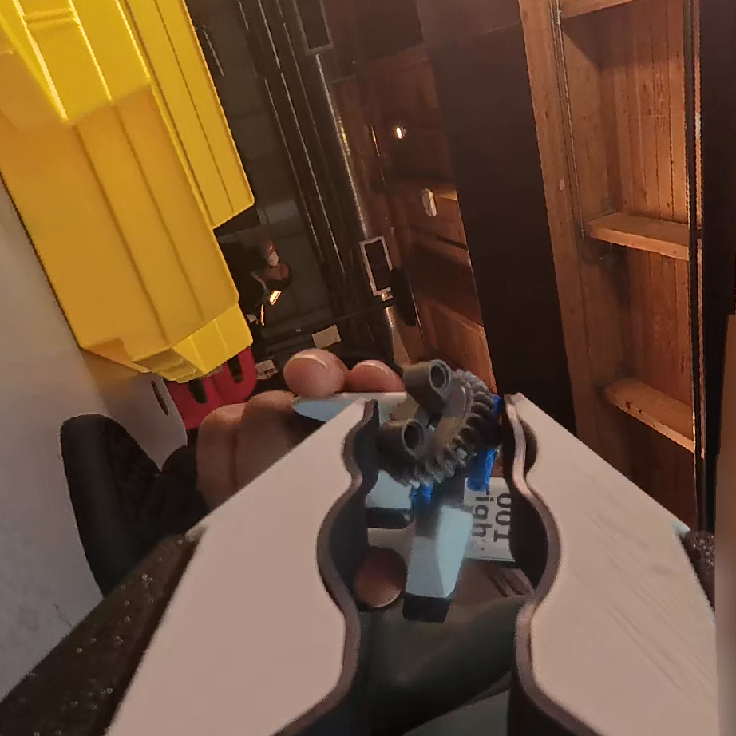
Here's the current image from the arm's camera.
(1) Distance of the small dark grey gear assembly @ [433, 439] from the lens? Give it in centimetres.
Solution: Looks like 13.2 centimetres.
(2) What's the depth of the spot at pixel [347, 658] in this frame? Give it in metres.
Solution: Looks like 0.072 metres.
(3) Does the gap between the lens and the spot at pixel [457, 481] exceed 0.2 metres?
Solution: No
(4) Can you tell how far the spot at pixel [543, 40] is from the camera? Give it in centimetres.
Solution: That's 400.4 centimetres.
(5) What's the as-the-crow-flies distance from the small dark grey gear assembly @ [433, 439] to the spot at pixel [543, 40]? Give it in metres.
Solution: Around 4.425 metres.
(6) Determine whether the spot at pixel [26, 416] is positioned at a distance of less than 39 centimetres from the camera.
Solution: Yes
